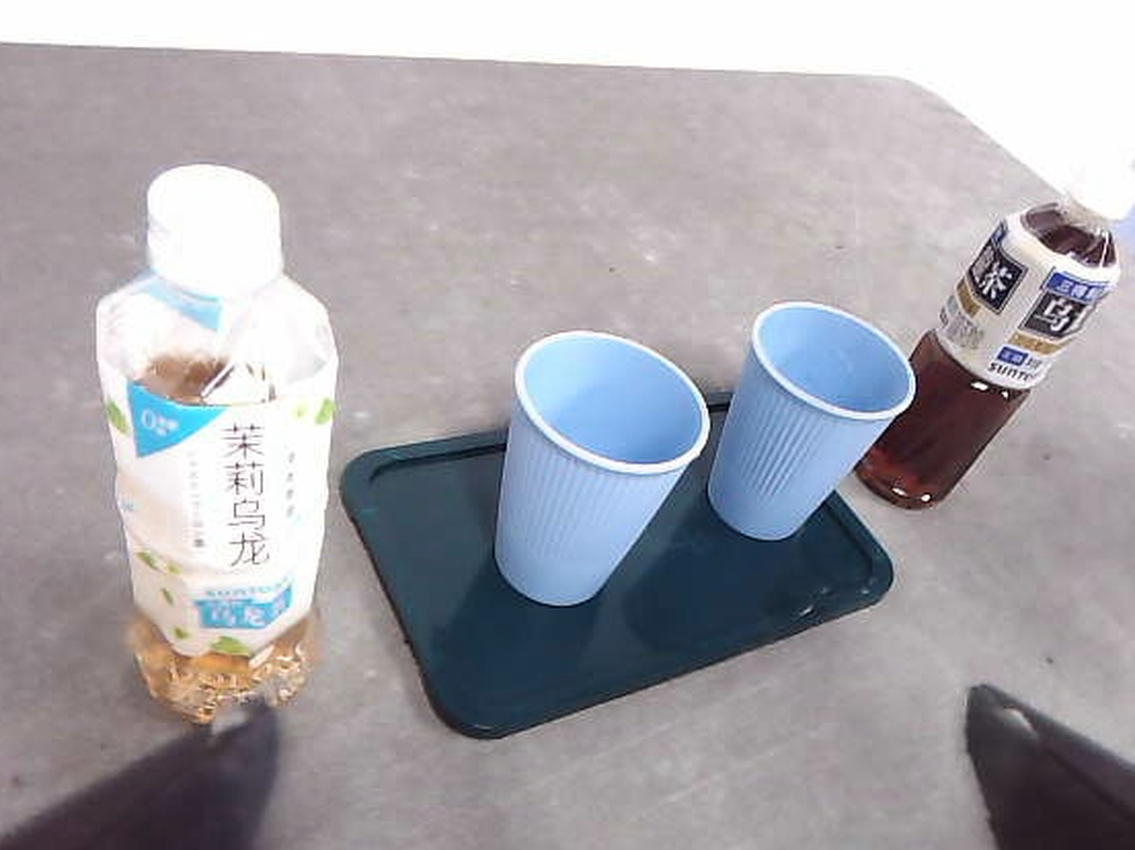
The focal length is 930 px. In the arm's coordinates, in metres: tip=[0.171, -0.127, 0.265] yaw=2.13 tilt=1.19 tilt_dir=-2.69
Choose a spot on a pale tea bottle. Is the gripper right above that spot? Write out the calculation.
Pale tea bottle: at (216, 440)
Where the gripper would land: below the picture
Gap right in the picture: about -0.092 m
Gap up in the picture: about 0.124 m
Picture right, in the arm's axes = (cos(yaw), sin(yaw)) = (cos(2.13), sin(2.13)) = (-0.531, 0.848)
Picture up, in the arm's axes = (-sin(yaw), cos(yaw)) = (-0.848, -0.531)
Move = gap right * picture right + gap up * picture up = -0.092 * (-0.531, 0.848) + 0.124 * (-0.848, -0.531) = (-0.056, -0.144) m
New position = tip + move = (0.171, -0.127) + (-0.056, -0.144) = (0.115, -0.271) m
Distance to move = sqrt((-0.056)^2 + (-0.144)^2) = 0.155 m
Lined up (within 0.02 m)? 0.155 >= 0.02, so no
